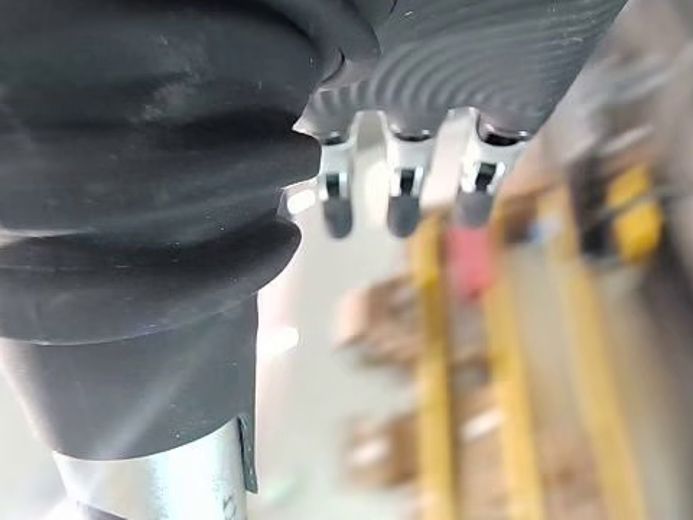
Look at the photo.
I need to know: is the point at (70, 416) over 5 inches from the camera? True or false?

false

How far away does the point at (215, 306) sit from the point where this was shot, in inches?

approximately 2.7 inches

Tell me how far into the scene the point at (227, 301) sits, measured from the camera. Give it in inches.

approximately 2.7 inches

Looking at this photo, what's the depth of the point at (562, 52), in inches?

approximately 3.0 inches

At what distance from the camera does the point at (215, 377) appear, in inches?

approximately 3.3 inches

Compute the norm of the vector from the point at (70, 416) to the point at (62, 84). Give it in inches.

approximately 2.4 inches

